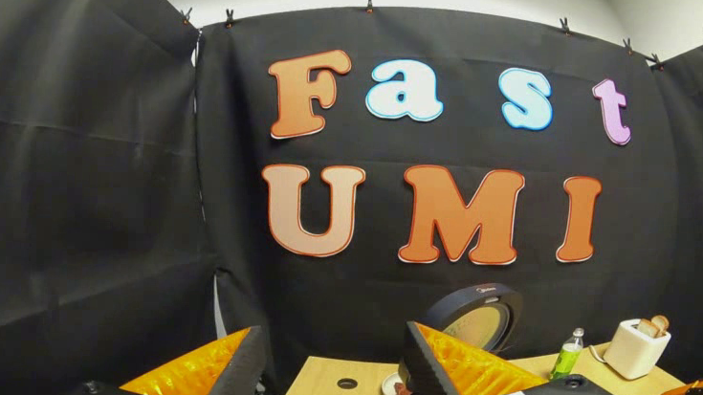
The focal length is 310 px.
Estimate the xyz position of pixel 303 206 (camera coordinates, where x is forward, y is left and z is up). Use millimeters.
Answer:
(947, 149, -31)

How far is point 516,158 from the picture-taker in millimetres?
842

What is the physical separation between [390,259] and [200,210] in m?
0.666

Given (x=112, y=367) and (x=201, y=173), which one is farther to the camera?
(x=201, y=173)

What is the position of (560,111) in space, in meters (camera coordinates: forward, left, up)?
(0.822, -0.715, 0.328)

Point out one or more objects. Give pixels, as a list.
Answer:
- bottle (564, 353)

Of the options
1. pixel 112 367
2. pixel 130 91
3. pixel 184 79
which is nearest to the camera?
pixel 112 367

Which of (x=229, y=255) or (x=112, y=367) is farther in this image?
(x=229, y=255)

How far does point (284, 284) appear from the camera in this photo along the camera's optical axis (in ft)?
3.226

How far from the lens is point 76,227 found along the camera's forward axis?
434mm

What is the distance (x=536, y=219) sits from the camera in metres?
0.826

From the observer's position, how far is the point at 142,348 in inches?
21.84

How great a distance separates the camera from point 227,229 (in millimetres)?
988

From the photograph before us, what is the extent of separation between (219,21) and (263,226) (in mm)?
962

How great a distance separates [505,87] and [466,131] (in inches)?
9.32

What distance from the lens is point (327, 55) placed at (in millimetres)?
937

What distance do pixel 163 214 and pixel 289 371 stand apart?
0.846 meters

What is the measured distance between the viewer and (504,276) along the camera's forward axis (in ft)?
2.740
